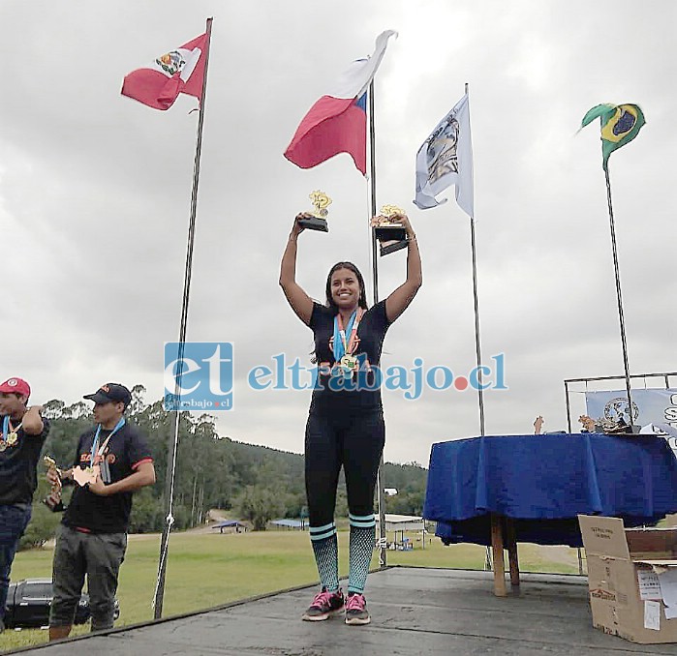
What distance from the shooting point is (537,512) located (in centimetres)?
227

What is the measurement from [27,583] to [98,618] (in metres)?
1.69

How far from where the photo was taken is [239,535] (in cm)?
546

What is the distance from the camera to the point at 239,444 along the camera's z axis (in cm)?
593

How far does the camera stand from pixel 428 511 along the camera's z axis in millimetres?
2705

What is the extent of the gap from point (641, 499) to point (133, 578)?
295cm

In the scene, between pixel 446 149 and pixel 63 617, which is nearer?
pixel 63 617

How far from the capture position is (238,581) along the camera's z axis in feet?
15.6

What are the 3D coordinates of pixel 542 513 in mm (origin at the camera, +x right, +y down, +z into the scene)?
(789, 716, 2260)

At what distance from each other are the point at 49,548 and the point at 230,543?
11.4 feet

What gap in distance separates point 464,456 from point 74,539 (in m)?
1.57

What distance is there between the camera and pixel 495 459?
2383mm

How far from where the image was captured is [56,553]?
210 centimetres

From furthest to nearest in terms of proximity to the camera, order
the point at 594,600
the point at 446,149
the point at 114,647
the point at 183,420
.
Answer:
the point at 446,149, the point at 183,420, the point at 594,600, the point at 114,647

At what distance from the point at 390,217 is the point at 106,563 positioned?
1608 mm

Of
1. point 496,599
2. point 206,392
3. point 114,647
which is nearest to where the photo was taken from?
point 114,647

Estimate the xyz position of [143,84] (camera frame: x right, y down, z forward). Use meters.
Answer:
(-1.16, -1.46, 3.50)

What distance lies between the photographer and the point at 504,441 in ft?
7.84

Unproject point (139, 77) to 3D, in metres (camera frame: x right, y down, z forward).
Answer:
(-1.19, -1.49, 3.49)

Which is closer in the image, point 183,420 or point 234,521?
point 183,420

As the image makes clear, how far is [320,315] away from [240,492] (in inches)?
153

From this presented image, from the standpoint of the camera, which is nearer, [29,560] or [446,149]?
[29,560]

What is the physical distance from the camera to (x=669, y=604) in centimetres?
160
